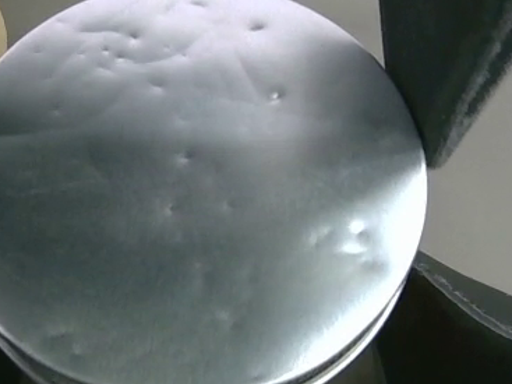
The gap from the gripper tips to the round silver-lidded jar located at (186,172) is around 6.3 centimeters.
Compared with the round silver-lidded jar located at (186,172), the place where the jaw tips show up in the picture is lower.
